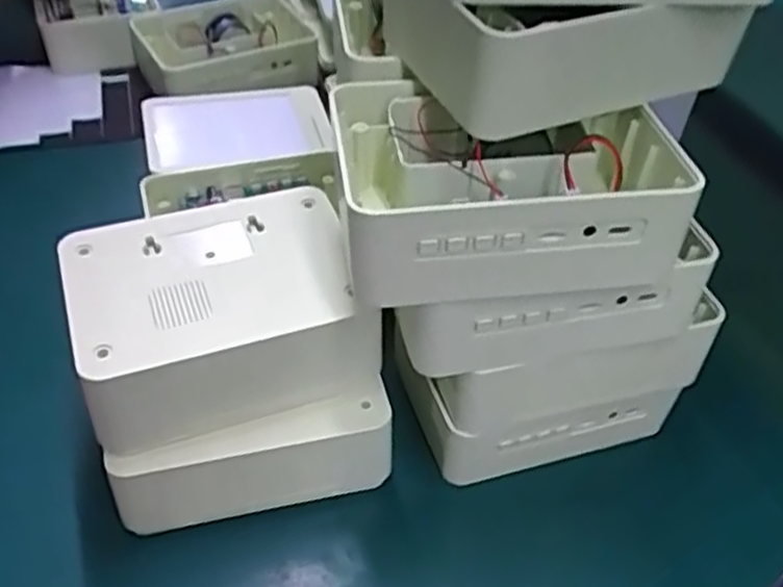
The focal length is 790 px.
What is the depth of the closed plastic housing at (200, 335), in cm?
40.3
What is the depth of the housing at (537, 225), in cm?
35.1
